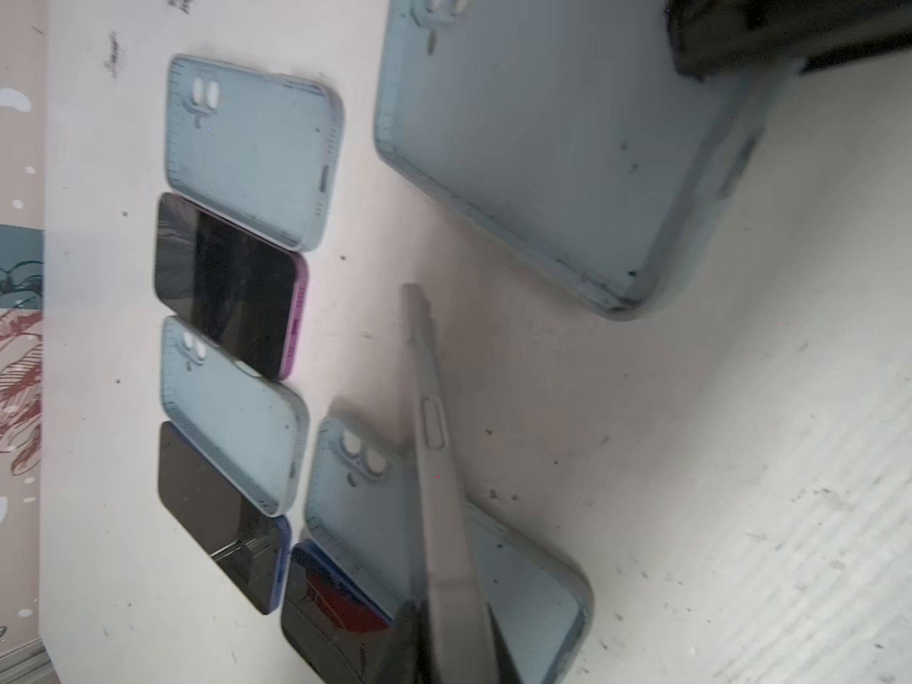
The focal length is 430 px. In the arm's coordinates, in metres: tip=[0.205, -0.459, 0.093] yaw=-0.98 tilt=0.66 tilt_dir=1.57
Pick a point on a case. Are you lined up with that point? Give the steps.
Case: at (236, 414)
Spot straight below the gripper: (560, 491)
Gap right in the picture ≈ -0.216 m
Gap up in the picture ≈ 0.005 m
Picture right, in the arm's axes = (cos(yaw), sin(yaw)) = (cos(-0.98), sin(-0.98)) = (0.557, -0.830)
Picture up, in the arm's axes = (-sin(yaw), cos(yaw)) = (0.830, 0.557)
Move = gap right × picture right + gap up × picture up = -0.216 × (0.557, -0.830) + 0.005 × (0.830, 0.557) = (-0.116, 0.182) m
New position = tip + move = (0.205, -0.459) + (-0.116, 0.182) = (0.089, -0.277) m
Distance to move = √((-0.116)² + 0.182²) = 0.216 m
Lined up (within 0.02 m)? 0.216 ≥ 0.02, so no
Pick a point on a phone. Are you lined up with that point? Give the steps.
Phone: at (232, 281)
Spot straight below the gripper: (560, 491)
Gap right in the picture ≈ -0.200 m
Gap up in the picture ≈ 0.084 m
Picture right, in the arm's axes = (cos(yaw), sin(yaw)) = (cos(-0.98), sin(-0.98)) = (0.557, -0.830)
Picture up, in the arm's axes = (-sin(yaw), cos(yaw)) = (0.830, 0.557)
Move = gap right × picture right + gap up × picture up = -0.200 × (0.557, -0.830) + 0.084 × (0.830, 0.557) = (-0.042, 0.213) m
New position = tip + move = (0.205, -0.459) + (-0.042, 0.213) = (0.163, -0.246) m
Distance to move = √((-0.042)² + 0.213²) = 0.217 m
Lined up (within 0.02 m)? 0.217 ≥ 0.02, so no
